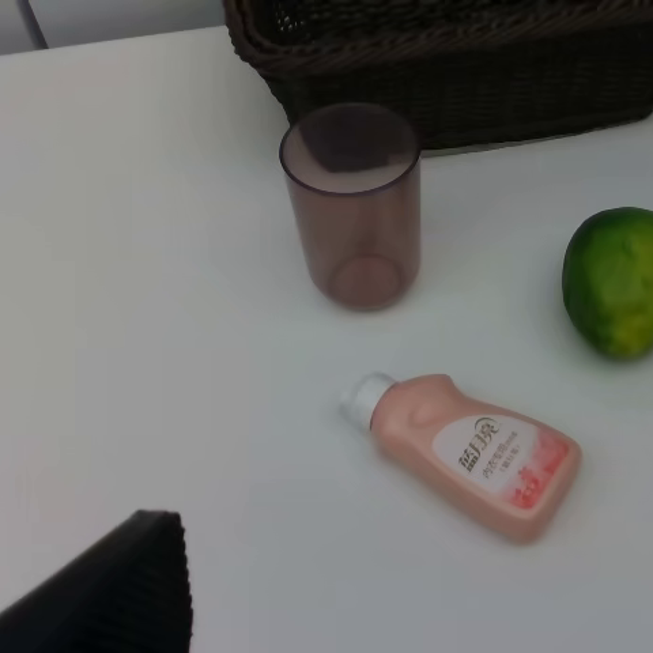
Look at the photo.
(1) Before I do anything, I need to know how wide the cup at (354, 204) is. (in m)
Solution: 0.063
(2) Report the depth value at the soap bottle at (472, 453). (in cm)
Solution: 37.6
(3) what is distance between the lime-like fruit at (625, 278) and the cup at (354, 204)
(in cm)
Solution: 13.7
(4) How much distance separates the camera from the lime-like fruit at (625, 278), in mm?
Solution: 408
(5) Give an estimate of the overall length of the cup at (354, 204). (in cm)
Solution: 10.9
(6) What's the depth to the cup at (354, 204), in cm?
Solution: 38.8
